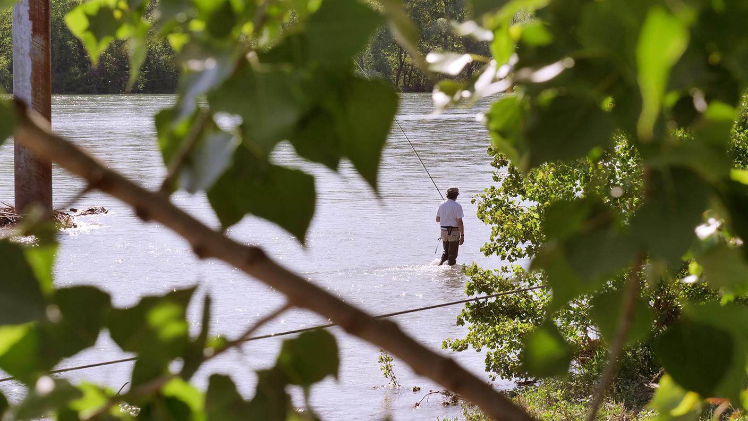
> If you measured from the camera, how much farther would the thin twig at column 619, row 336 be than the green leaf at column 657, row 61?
31.3 centimetres.
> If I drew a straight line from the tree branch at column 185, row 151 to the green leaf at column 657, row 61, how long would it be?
36.4 centimetres.
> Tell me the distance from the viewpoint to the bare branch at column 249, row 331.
97.5 centimetres.
